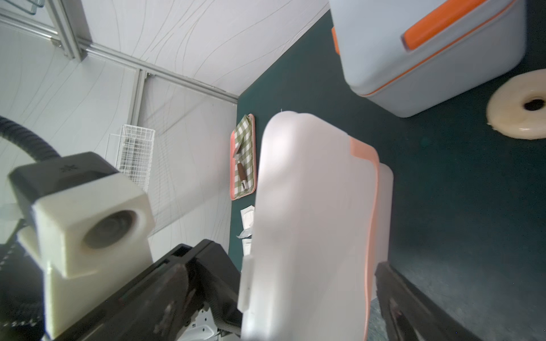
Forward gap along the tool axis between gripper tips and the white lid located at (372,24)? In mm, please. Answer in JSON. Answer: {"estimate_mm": 213}
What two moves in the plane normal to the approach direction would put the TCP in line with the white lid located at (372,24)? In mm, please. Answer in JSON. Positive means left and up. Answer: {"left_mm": -111, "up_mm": 129}
